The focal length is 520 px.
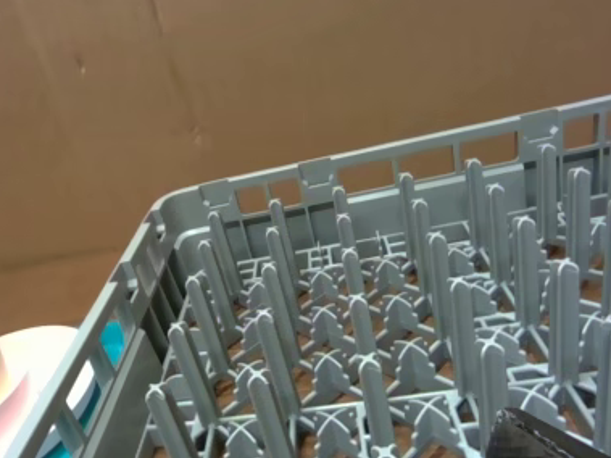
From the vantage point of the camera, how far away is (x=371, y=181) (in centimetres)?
53.7

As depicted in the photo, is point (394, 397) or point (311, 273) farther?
point (311, 273)

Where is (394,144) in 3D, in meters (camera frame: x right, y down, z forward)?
(0.075, -0.073, 0.469)

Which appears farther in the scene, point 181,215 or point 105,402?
point 181,215

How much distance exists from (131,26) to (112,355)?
1.168ft

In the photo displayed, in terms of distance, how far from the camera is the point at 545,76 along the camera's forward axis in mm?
558

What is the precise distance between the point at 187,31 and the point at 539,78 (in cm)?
35.9

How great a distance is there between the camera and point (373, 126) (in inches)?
22.93

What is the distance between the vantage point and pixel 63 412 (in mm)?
254

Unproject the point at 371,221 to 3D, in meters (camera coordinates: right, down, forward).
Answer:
(0.058, -0.006, 0.486)

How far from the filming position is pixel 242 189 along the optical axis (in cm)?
48.1

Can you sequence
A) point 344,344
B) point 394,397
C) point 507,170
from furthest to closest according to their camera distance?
1. point 507,170
2. point 344,344
3. point 394,397

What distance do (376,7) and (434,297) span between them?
12.28 inches

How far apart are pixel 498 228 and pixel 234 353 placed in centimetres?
21.9

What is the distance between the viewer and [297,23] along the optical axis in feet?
1.76

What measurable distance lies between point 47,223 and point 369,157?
43.4cm

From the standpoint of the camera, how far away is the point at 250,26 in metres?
0.54

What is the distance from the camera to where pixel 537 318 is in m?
0.36

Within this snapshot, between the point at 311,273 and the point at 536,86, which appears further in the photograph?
the point at 536,86

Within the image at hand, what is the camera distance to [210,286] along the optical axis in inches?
16.90

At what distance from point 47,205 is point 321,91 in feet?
1.22

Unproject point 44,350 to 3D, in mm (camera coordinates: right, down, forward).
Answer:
(-229, 107, 431)

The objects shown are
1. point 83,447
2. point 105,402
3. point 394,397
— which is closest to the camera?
point 83,447
